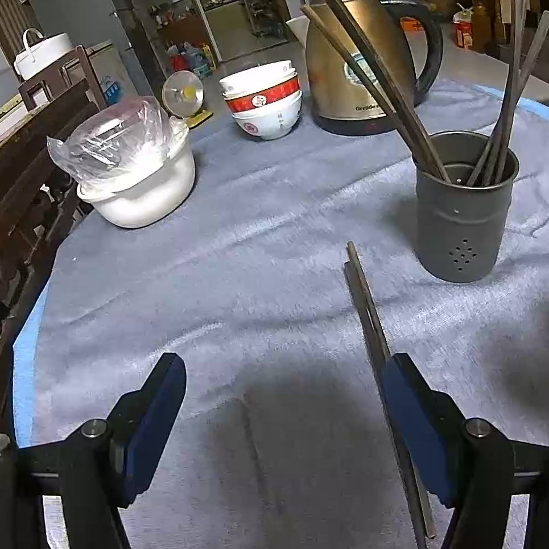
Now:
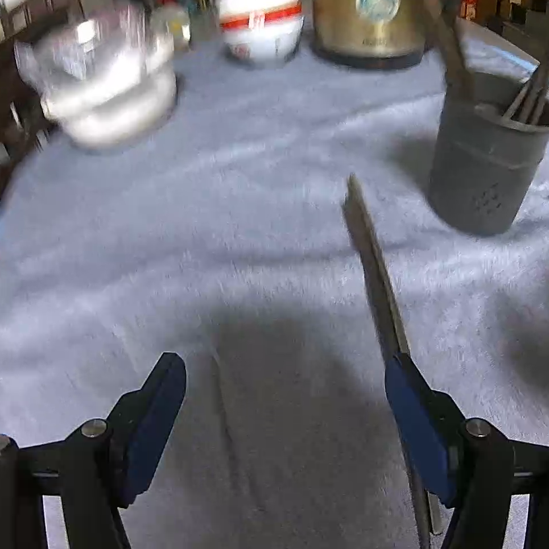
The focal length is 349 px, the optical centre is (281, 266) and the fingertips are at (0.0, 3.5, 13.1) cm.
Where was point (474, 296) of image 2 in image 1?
[459, 336]
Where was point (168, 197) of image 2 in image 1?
[196, 271]
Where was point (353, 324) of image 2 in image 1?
[355, 370]
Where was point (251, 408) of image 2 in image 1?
[275, 441]
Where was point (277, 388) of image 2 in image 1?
[296, 425]
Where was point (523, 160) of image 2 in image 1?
[491, 213]
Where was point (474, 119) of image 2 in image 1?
[439, 186]
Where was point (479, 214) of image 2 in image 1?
[458, 265]
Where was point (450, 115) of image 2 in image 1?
[422, 183]
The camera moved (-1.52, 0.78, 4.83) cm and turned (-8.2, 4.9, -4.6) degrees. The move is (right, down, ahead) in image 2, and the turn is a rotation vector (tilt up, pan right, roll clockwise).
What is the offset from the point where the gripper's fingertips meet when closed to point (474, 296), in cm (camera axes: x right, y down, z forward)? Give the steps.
In image 1: (459, 336)
Lens distortion: noticeable, but triangulation still works here
Corrected for the turn = (459, 336) rotated by (8.2, -4.9, 4.6) degrees = (416, 296)
Parallax in x = 416 - 474 = -58 px
Pixels from centre = 416 - 281 = 135 px
Depth = (focal length · move right - pixels from centre · move ahead) / parallax = (349 · (-1.52) - 135 · 4.83) / (-58) = (-530.48 - 652.05) / (-58) = -1182.53 / (-58) = 20.4 cm
Right of the camera ≈ 12.7 cm
Down from the camera ≈ 1.9 cm
From the fingertips = (right, down, depth) - fingertips = (12.7, 1.9, 20.4) - (0.0, 3.5, 13.1) = (12.7, -1.6, 7.3) cm
Would closing now pinch that exact spot? no
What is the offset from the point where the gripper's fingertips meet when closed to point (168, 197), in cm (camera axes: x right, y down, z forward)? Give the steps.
In image 1: (196, 271)
Lens distortion: too large to triangulate
Depth ≈ 28.9 cm
Right of the camera ≈ -9.9 cm
Down from the camera ≈ -6.1 cm
From the fingertips = (right, down, depth) - fingertips = (-9.9, -6.1, 28.9) - (0.0, 3.5, 13.1) = (-9.9, -9.6, 15.8) cm
Would closing now pinch that exact spot? no
